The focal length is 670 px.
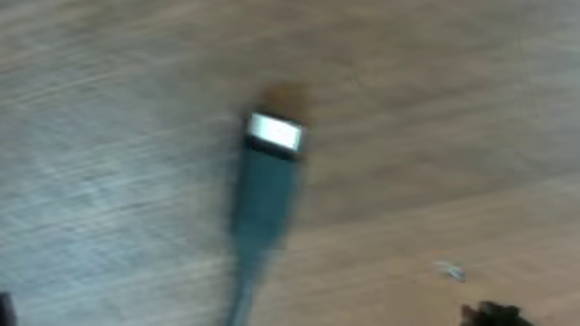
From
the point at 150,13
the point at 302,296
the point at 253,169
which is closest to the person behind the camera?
the point at 150,13

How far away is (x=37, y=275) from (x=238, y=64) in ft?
0.22

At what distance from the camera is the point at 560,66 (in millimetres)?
125

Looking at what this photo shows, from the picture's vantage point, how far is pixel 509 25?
0.12 meters

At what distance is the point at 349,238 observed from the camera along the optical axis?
0.14 meters

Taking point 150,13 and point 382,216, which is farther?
point 382,216

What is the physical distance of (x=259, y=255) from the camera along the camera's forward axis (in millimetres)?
146

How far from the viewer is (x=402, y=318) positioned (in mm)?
160

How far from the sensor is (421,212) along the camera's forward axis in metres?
0.14

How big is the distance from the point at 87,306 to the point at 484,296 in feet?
0.30

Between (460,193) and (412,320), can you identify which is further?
(412,320)

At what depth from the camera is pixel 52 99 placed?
0.396ft

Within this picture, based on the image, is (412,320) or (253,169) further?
(412,320)

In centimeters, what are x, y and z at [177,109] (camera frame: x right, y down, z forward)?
(-2.1, -1.0, 12.4)

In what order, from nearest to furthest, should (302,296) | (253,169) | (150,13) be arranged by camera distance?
1. (150,13)
2. (253,169)
3. (302,296)

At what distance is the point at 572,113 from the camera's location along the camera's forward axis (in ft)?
0.43

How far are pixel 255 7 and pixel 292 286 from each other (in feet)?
0.22

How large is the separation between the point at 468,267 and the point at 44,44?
0.331 feet

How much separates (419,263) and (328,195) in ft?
0.09

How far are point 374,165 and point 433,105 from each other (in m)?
0.02

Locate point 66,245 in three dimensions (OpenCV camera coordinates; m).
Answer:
(-0.048, 0.017, 0.141)

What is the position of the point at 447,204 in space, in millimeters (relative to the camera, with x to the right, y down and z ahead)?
(32, 8, 142)

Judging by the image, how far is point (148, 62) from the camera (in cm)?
11.8
